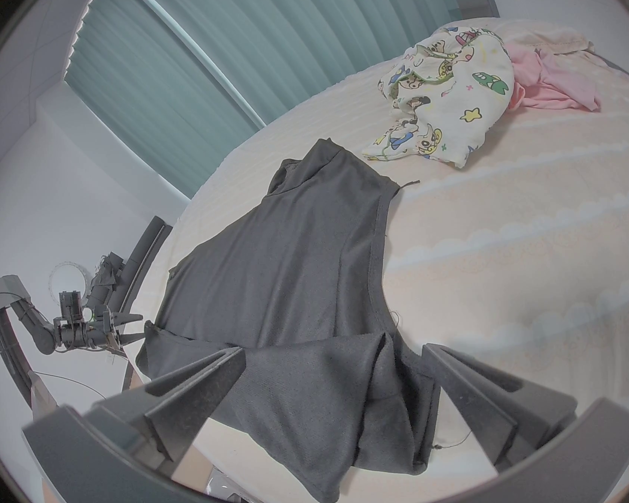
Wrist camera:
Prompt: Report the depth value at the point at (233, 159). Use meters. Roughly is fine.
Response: 1.02 meters

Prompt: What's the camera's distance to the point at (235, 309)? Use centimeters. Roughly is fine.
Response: 25 centimeters

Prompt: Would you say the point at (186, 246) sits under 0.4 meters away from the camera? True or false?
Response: false

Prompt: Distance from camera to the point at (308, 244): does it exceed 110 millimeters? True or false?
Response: true

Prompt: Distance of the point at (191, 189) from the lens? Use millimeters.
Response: 2174 millimeters

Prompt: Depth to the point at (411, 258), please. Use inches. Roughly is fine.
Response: 6 inches

